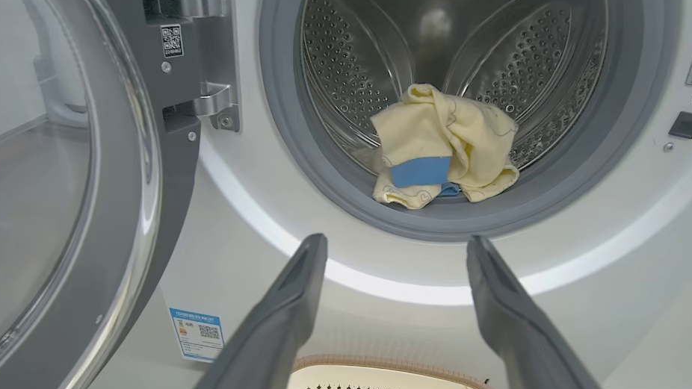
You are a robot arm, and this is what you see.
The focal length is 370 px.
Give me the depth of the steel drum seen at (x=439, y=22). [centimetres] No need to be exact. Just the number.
61
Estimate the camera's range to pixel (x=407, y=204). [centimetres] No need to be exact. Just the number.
40
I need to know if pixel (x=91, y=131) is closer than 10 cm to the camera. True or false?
False
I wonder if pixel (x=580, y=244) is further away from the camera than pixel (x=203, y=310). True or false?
False
